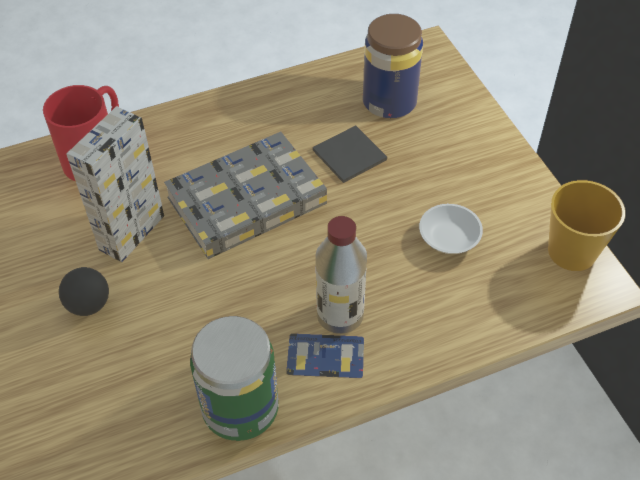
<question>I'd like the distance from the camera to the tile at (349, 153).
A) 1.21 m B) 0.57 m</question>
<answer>A</answer>
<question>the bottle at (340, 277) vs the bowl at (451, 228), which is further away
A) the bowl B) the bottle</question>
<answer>A</answer>
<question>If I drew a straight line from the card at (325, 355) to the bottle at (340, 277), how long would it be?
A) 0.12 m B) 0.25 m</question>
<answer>A</answer>
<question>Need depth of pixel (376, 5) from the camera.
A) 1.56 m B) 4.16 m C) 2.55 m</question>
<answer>C</answer>
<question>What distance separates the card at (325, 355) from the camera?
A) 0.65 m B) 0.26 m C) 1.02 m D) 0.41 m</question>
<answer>C</answer>
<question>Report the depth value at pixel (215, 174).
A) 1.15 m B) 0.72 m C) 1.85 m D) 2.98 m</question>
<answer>A</answer>
